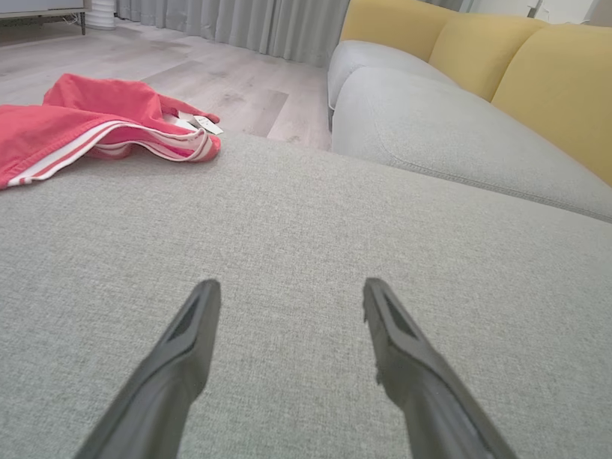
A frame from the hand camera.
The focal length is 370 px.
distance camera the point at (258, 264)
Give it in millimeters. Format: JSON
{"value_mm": 235}
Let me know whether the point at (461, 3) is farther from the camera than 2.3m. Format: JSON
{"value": true}
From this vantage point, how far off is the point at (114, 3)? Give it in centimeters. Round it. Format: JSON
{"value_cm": 284}
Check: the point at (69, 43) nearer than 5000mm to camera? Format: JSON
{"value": true}
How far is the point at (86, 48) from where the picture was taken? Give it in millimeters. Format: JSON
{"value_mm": 2221}
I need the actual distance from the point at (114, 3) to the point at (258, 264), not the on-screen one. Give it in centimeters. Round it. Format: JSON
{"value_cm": 346}
